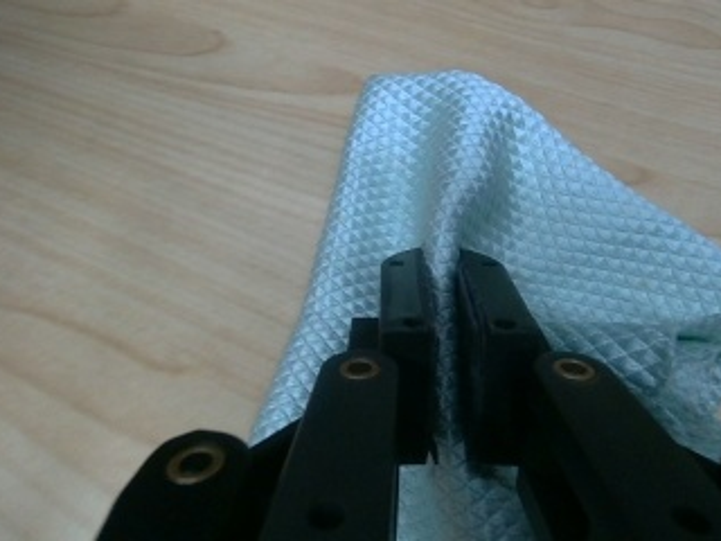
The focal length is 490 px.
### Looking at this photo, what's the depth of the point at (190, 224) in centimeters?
13.2 centimeters

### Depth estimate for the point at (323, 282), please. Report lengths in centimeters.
10.0 centimeters

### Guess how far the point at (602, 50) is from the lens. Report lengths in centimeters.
14.5 centimeters

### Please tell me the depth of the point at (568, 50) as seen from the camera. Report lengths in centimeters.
14.6 centimeters

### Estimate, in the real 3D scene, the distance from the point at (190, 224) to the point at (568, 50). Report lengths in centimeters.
12.3 centimeters

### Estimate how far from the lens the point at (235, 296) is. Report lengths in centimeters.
12.2 centimeters

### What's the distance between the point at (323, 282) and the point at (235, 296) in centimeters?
3.2 centimeters

